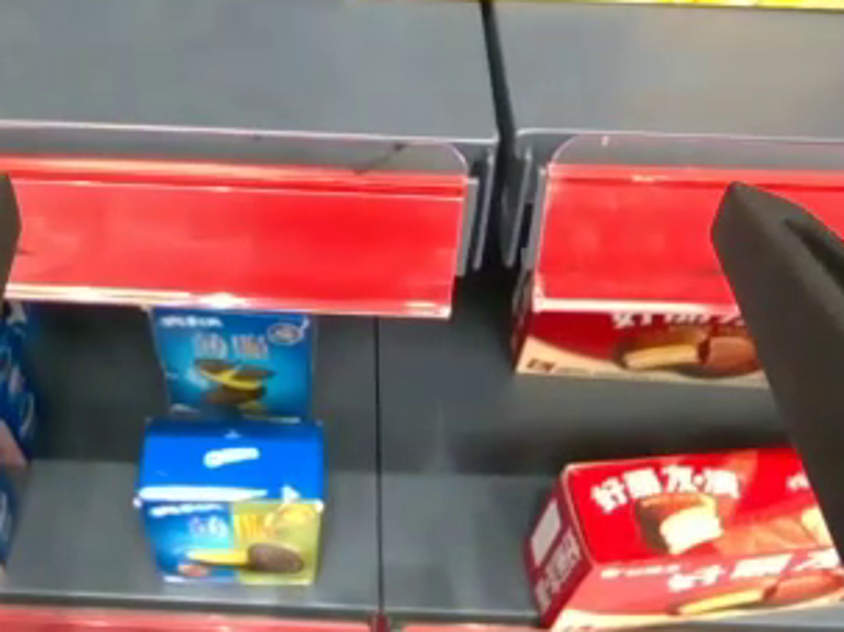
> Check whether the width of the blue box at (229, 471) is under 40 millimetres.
no
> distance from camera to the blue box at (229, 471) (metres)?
0.471 metres
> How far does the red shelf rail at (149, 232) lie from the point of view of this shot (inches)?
9.4 inches
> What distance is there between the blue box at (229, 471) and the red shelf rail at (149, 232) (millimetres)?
265 millimetres
